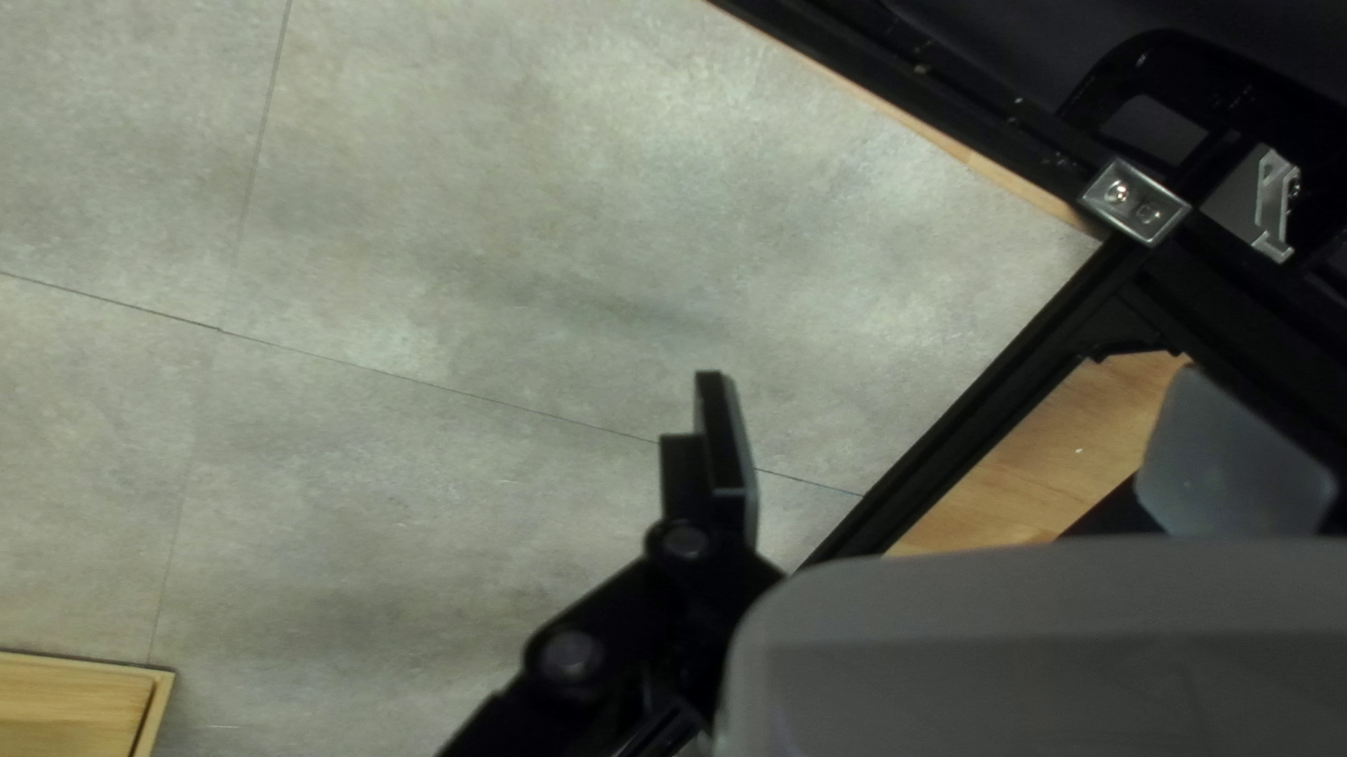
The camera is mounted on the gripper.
Q: Along the viewing direction, how far away is the metal bracket at (1136, 203)?
A: Maybe 28.6 cm.
Q: What is the true length of the metal bracket at (1136, 203), not its size in pixels?
A: Around 3.3 cm long.
